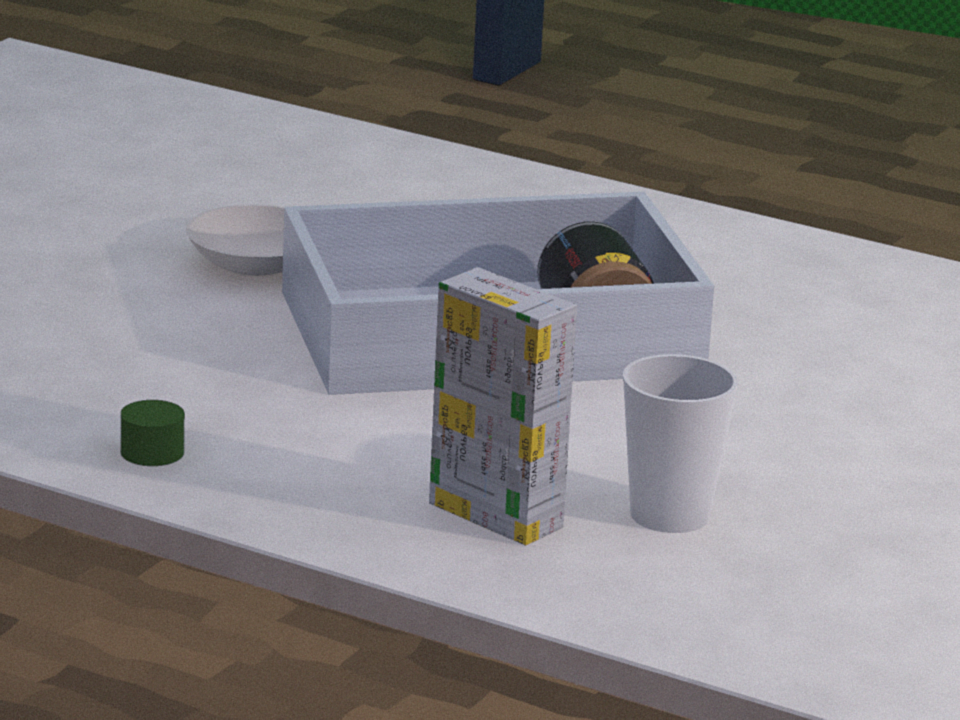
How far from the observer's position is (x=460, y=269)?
9.281ft

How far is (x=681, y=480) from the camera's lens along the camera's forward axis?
2.426m

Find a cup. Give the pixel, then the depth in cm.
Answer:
(675, 438), 240.8 cm

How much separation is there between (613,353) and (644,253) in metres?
0.173

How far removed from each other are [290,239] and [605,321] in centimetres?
27.4

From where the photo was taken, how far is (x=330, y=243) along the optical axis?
279.3 cm

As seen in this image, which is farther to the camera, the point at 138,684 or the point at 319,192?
the point at 138,684

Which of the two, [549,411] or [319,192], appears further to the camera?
[319,192]

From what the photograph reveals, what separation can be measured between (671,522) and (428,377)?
28.7cm

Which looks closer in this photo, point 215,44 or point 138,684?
point 138,684

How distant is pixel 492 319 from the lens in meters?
2.378

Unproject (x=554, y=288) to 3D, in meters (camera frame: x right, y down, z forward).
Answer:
(0.058, -0.056, 2.722)

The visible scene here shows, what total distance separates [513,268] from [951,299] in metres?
0.363

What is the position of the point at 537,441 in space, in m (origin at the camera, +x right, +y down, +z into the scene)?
(0.040, 0.056, 2.390)

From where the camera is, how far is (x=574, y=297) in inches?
104.25

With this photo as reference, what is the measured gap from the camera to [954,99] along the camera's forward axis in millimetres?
5404

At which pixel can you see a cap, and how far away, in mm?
(152,432), 2496 mm

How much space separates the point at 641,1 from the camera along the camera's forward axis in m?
5.782

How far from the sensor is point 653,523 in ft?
8.031
